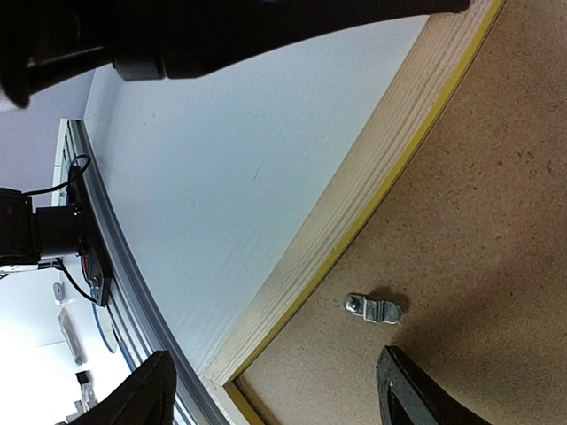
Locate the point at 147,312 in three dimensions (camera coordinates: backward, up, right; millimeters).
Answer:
(-243, -87, -114)

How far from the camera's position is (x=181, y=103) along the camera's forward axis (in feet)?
0.631

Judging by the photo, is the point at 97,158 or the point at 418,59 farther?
the point at 97,158

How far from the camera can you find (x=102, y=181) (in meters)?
0.321

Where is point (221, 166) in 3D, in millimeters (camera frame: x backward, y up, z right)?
(-165, 25, -30)

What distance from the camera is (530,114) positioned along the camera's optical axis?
0.066m

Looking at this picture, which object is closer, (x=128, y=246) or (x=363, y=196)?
(x=363, y=196)

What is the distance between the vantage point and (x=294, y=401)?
0.456 ft

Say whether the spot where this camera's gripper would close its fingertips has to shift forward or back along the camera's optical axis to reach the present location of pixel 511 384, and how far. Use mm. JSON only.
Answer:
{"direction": "back", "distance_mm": 23}

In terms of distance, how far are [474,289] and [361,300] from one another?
0.043m

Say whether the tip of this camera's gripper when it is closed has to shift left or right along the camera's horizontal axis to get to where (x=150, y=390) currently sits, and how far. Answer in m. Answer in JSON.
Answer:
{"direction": "left", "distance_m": 0.036}

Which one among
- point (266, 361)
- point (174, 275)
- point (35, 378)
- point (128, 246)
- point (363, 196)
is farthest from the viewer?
point (35, 378)

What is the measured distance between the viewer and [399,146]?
3.87 inches

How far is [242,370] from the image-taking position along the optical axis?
16.4 centimetres

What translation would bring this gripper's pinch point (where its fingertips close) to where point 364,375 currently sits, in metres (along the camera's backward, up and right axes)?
(-0.019, -0.016, 0.037)

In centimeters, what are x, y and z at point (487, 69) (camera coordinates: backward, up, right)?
(-7.4, 4.6, 6.7)

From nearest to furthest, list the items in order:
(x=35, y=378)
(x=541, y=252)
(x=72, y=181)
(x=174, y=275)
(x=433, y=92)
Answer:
(x=541, y=252) < (x=433, y=92) < (x=174, y=275) < (x=72, y=181) < (x=35, y=378)

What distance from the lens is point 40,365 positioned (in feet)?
3.498

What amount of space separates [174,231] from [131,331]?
0.134m

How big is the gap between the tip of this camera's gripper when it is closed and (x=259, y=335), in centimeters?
5.9

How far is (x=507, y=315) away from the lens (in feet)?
0.243

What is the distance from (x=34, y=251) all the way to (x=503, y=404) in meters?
0.401

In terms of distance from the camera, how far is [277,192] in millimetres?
139

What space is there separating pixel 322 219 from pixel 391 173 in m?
0.034

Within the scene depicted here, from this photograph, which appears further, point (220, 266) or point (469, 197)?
point (220, 266)

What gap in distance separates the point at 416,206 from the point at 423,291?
1.17 inches

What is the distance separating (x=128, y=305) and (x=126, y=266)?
0.127ft
